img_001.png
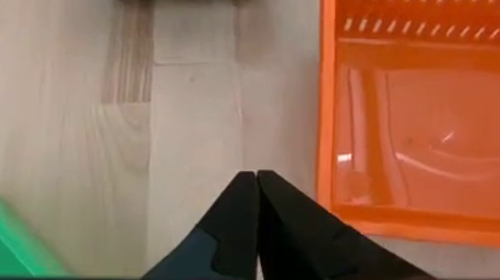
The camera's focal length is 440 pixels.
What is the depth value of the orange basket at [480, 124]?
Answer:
22.1 centimetres.
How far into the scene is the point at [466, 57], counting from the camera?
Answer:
22.8 centimetres.
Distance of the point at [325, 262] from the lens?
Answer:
6.6 centimetres.
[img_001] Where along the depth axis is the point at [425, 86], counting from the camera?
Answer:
22.5 centimetres.
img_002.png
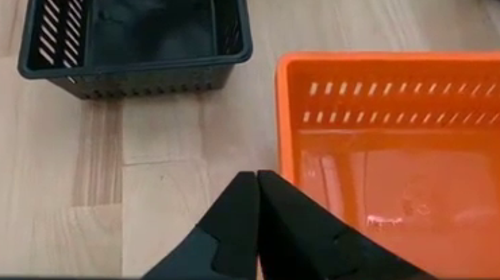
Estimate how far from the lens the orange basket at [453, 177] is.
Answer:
23.7 centimetres.
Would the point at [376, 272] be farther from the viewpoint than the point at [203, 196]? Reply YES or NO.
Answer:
NO.
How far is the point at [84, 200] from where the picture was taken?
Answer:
22.6 centimetres.
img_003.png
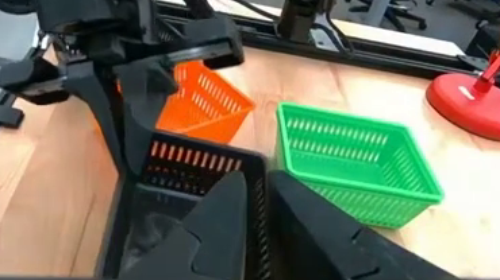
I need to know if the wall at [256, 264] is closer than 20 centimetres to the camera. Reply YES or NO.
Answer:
NO.
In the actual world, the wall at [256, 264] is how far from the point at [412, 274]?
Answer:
29.4 centimetres.
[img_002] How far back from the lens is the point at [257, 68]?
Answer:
26.1 centimetres.
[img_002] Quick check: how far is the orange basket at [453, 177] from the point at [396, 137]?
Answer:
3.4 centimetres.
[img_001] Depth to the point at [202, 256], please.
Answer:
6.5 centimetres.
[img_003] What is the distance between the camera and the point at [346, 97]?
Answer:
63.9 centimetres.
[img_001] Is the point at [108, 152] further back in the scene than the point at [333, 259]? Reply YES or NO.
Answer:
YES.
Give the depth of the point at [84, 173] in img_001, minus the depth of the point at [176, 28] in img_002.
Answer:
-5.2 centimetres.
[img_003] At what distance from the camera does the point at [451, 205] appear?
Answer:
51.3 centimetres.
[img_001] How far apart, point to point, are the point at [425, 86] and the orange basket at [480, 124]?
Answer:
3.1 centimetres.
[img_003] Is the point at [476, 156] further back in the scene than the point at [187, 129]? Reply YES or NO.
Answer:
YES.
